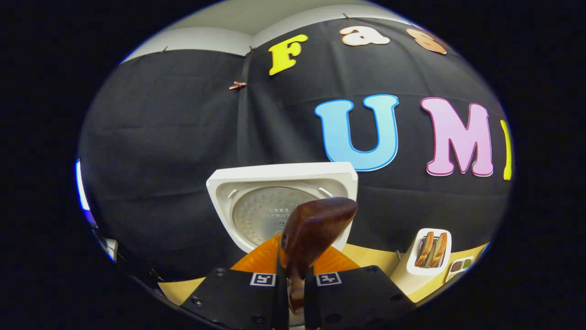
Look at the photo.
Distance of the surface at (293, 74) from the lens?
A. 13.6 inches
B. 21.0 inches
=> B
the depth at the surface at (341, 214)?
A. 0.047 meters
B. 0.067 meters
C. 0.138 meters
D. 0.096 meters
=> B
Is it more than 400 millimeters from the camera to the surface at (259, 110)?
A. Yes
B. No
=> A
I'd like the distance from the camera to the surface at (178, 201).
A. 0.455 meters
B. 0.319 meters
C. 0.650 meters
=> C
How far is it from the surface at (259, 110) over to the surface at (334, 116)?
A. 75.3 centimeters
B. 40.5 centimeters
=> B
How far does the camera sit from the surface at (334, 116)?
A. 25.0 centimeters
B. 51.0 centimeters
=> B
